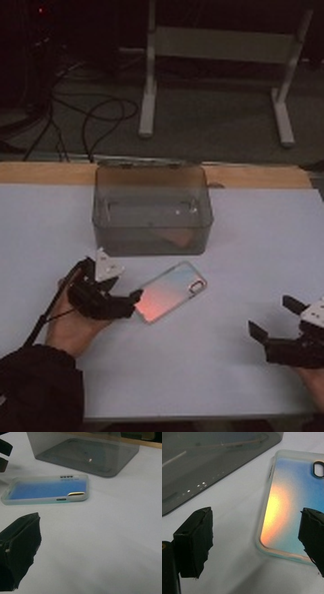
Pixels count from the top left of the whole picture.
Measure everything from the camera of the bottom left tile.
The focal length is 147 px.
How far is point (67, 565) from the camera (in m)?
0.163
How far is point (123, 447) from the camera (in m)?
0.269
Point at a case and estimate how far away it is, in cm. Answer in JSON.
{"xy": [46, 490], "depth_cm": 26.5}
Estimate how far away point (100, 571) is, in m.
0.155
